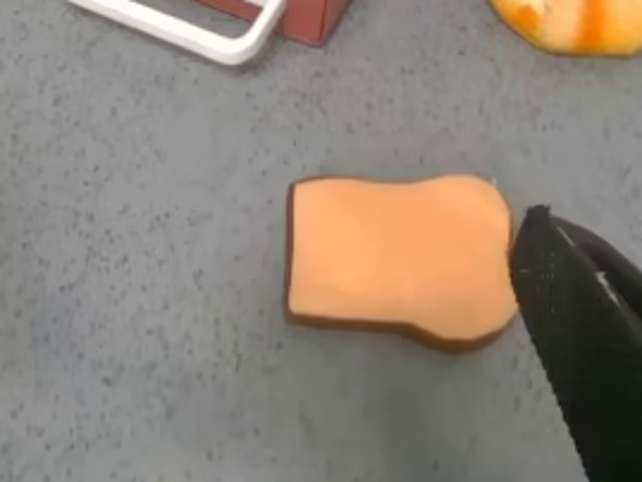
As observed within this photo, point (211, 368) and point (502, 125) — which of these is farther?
point (502, 125)

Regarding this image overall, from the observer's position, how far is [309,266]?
16.46 inches

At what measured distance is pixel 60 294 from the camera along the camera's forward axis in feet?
1.376

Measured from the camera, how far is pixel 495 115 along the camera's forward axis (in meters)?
0.491

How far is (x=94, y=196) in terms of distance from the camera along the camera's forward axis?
0.447 meters

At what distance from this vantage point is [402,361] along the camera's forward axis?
422 mm

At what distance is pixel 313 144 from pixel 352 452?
0.181 m

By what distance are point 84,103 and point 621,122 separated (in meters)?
0.320

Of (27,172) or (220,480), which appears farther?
(27,172)

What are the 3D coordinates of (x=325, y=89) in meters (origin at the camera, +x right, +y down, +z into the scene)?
(0.001, -0.093, 0.490)

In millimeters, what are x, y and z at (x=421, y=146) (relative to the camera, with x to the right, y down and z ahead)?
(56, -55, 479)

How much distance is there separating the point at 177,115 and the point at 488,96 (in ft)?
0.614

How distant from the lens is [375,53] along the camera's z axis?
0.503m

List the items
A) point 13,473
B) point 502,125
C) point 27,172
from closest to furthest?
1. point 13,473
2. point 27,172
3. point 502,125

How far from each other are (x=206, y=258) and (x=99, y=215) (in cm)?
7.0

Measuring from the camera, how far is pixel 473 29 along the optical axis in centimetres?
51.6

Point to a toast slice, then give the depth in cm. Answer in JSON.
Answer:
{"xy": [404, 258], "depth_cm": 42.2}

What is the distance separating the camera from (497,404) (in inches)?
16.47
